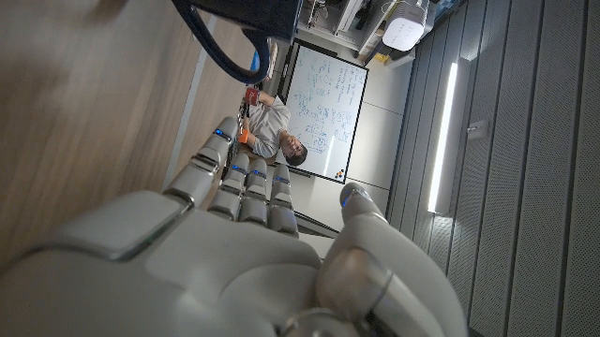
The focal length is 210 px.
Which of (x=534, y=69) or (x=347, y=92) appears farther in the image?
(x=347, y=92)

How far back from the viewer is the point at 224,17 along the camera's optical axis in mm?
137

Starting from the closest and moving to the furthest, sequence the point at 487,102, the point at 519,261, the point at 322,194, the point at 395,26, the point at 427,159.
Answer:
1. the point at 519,261
2. the point at 487,102
3. the point at 395,26
4. the point at 427,159
5. the point at 322,194

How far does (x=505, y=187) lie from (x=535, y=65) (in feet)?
2.358

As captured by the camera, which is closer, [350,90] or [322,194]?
[350,90]

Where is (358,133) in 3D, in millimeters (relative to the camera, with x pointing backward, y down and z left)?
(-2395, -428, -724)

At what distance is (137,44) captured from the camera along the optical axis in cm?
14.5

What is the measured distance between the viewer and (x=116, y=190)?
0.159 metres

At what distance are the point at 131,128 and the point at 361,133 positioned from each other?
2.439 m

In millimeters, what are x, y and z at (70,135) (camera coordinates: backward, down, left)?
(-114, -19, 124)

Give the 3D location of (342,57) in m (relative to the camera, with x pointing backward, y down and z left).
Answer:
(-2.286, -1.179, -0.515)

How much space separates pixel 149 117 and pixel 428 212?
2.138 metres

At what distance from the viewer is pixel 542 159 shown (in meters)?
1.158

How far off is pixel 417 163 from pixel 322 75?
1255 mm

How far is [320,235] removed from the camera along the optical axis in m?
0.690

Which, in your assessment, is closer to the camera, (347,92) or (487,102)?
(487,102)

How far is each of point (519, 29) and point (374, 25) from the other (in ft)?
3.311

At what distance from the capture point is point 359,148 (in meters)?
2.401

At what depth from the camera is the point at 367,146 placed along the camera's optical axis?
2409 millimetres

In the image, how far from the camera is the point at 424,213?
1878 mm

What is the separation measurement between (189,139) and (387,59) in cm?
268.1

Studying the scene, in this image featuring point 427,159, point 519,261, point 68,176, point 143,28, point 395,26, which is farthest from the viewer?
point 427,159

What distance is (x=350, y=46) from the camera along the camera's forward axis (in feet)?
7.290
